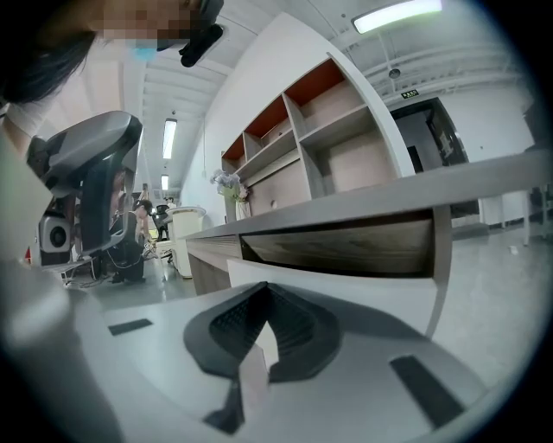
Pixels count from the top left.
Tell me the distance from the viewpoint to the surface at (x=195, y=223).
135.6 cm
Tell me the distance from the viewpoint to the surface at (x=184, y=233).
124.5 cm
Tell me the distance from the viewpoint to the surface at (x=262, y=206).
80.7 cm
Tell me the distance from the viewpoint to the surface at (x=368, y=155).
36.5 cm
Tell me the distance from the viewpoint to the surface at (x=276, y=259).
16.4 cm
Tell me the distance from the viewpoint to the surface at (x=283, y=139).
48.3 cm
